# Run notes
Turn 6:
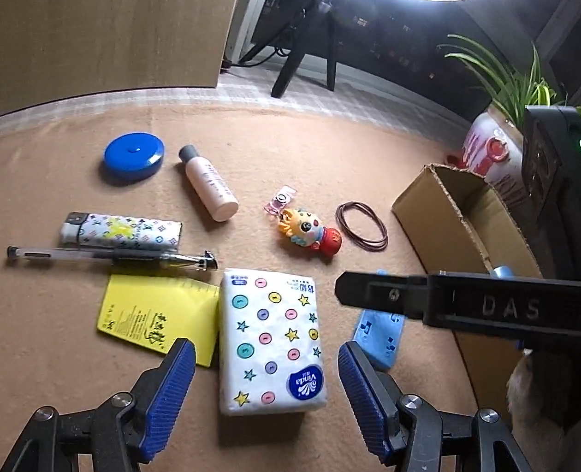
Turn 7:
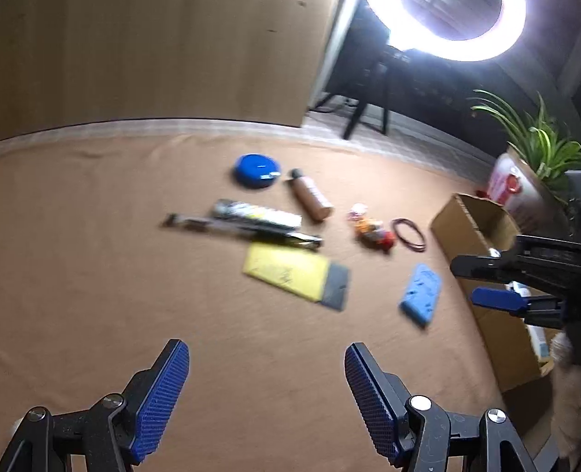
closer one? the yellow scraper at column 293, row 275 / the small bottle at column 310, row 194 the yellow scraper
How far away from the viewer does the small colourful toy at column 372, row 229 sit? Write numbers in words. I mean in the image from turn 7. thirty centimetres
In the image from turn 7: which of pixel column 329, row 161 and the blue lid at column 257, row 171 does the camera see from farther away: pixel column 329, row 161
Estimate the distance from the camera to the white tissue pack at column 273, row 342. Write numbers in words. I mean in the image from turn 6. thirteen centimetres
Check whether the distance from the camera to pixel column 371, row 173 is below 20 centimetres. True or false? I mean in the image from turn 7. false
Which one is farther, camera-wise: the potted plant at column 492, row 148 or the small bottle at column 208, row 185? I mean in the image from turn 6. the potted plant
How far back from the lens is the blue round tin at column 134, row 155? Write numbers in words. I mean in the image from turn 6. nineteen centimetres
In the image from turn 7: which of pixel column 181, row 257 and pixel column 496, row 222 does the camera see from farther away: pixel column 496, row 222
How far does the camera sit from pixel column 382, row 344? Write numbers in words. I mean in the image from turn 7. twenty-three centimetres
